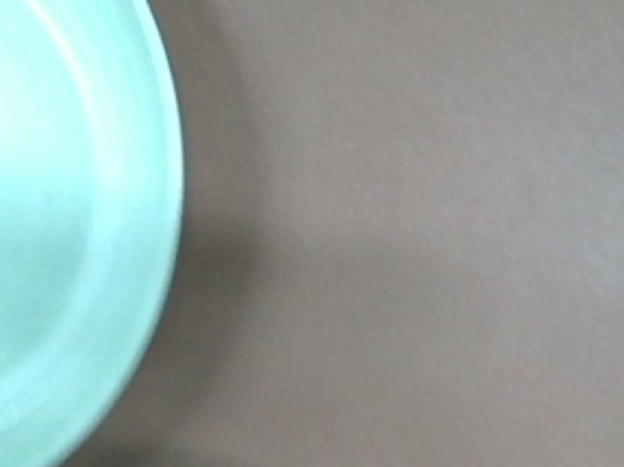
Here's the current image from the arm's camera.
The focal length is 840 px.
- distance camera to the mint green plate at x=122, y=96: 23.0 cm
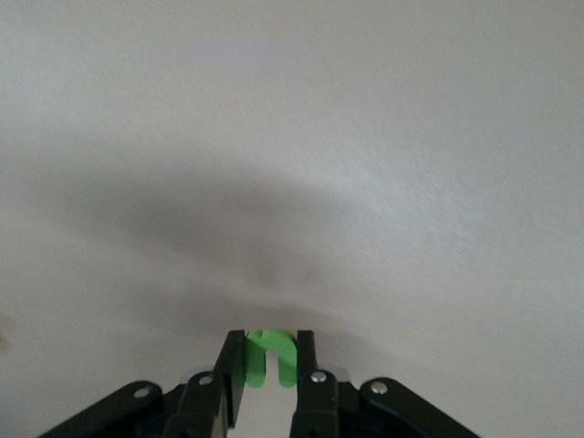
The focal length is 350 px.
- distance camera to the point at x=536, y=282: 17.8 cm
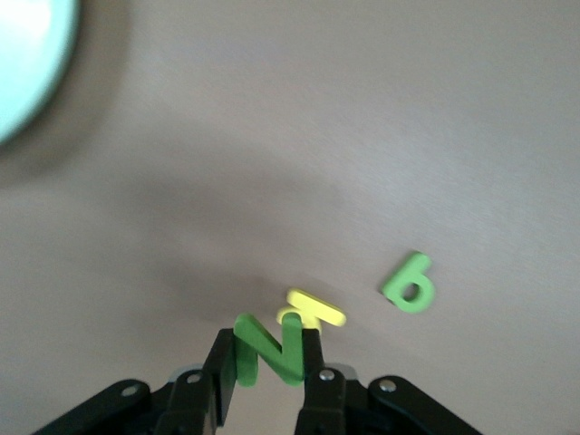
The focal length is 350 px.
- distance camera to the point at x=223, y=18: 19.1 cm
